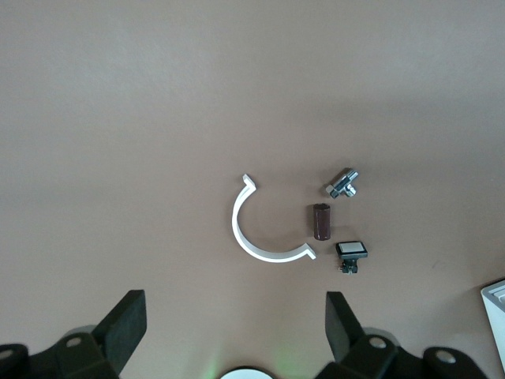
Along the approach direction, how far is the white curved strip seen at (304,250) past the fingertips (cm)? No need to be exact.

39 cm.

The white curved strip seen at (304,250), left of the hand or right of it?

Right.

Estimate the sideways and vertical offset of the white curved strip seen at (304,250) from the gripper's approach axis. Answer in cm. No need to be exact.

Right 10 cm, down 8 cm.

